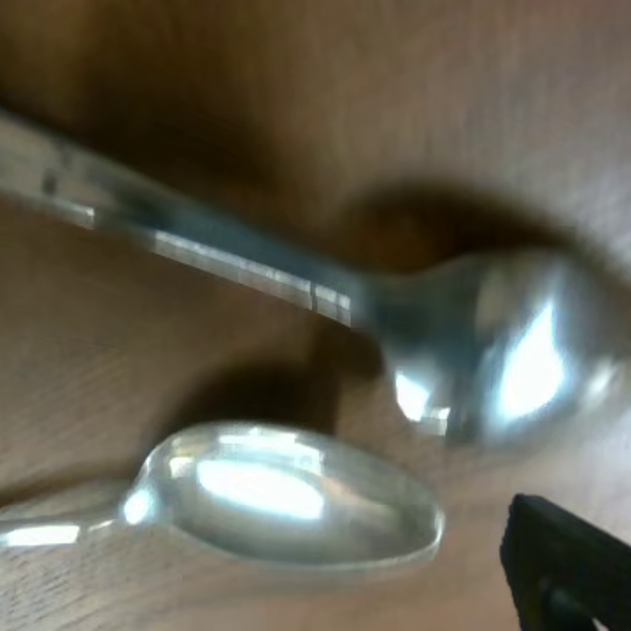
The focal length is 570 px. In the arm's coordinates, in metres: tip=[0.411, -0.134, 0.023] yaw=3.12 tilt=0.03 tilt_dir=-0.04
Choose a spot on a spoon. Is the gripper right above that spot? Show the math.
Spoon: pixel (528, 347)
Where the gripper would land: (238, 414)
Error right in the picture ≈ 0.055 m
Error up in the picture ≈ 0.020 m
Picture right, in the arm's axes = (cos(yaw), sin(yaw)) = (cos(3.12), sin(3.12)) = (-1.000, 0.022)
Picture up, in the arm's axes = (-sin(yaw), cos(yaw)) = (-0.022, -1.000)
Move = error right * picture right + error up * picture up = 0.055 * (-1.000, 0.022) + 0.020 * (-0.022, -1.000) = (-0.055, -0.019) m
New position = tip + move = (0.411, -0.134) + (-0.055, -0.019) = (0.356, -0.153) m
Length of the move = sqrt((-0.055)^2 + (-0.019)^2) = 0.058 m
Lined up (within 0.02 m)? 0.058 >= 0.02, so no
